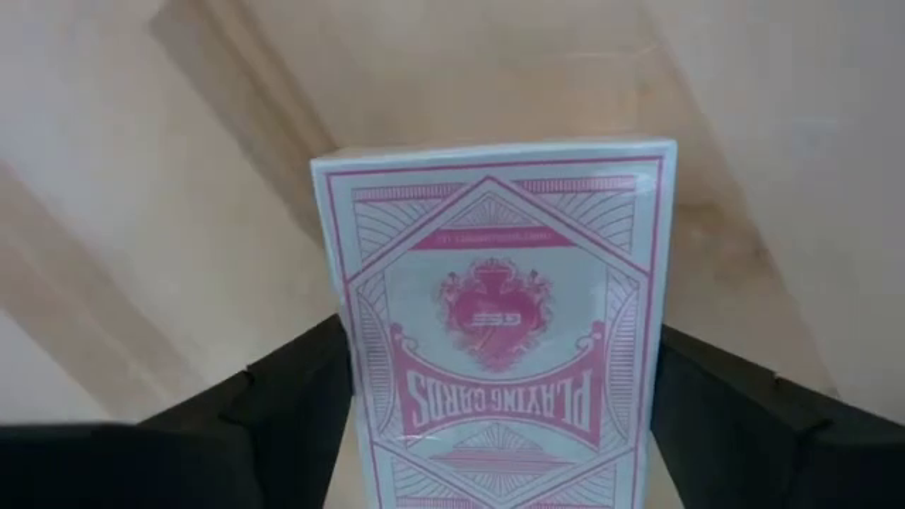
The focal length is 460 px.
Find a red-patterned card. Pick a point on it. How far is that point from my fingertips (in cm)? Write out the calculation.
Where the fingertips would meet: pixel (500, 335), depth ≈ 10.9 cm
Red-patterned card: pixel (498, 242), depth ≈ 8.8 cm
Forward = object depth − fingertip depth = 8.8 − 10.9 = -2.1 cm
Right of the fingertips ≈ -0.2 cm
Down from the fingertips ≈ -2.1 cm
Distance = √(forward² + right² + down²) = √((-2.1)² + (-0.2)² + (-2.1)²) = 3.0 cm
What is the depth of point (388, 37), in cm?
9.4
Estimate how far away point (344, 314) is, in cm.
9.4
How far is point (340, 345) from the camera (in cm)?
9.0
